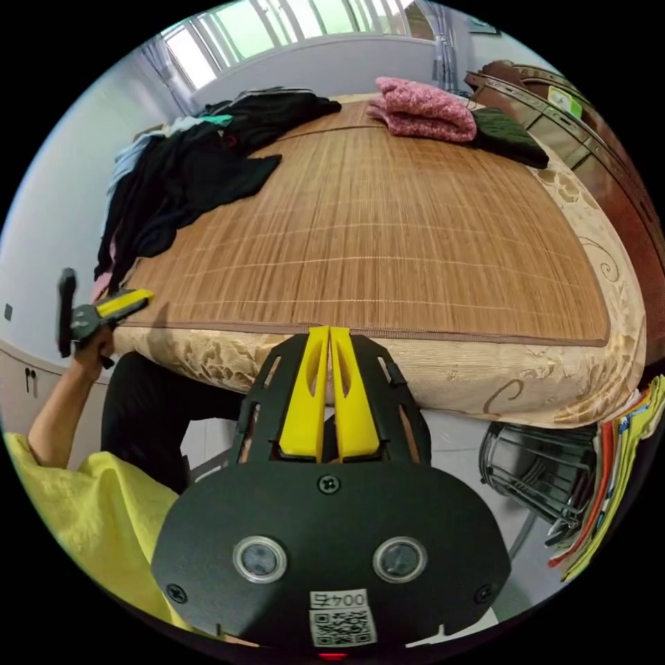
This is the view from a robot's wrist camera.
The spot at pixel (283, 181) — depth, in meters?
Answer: 0.339 m
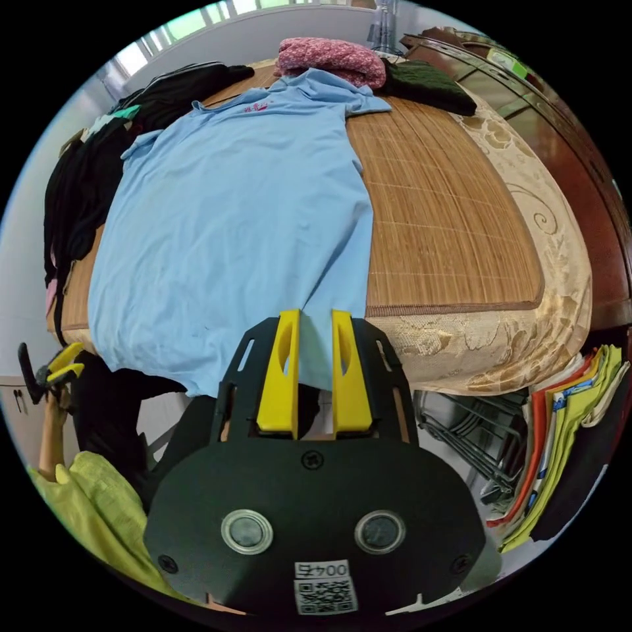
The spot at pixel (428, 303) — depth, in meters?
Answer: 0.173 m
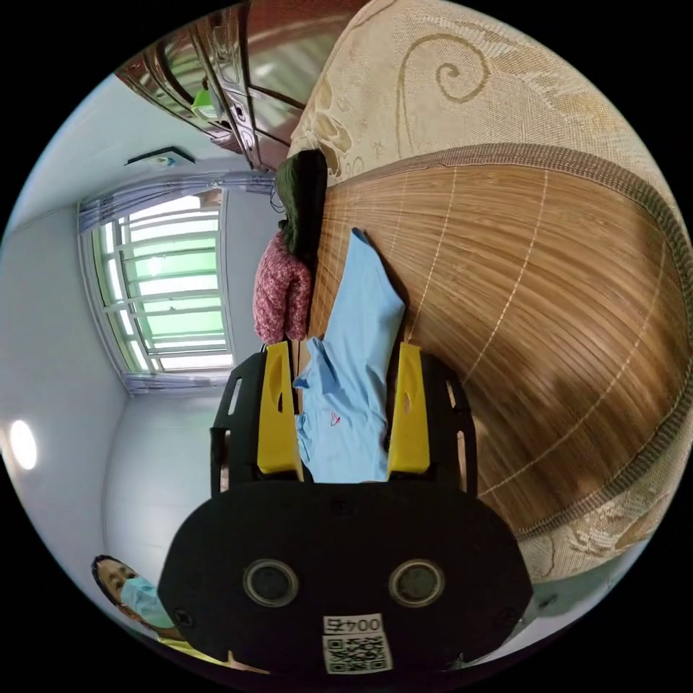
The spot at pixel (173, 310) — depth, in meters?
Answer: 1.825 m
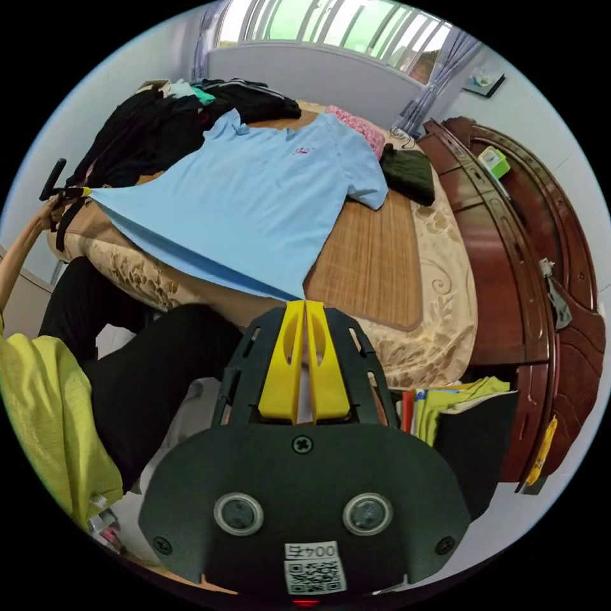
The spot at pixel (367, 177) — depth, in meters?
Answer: 0.471 m
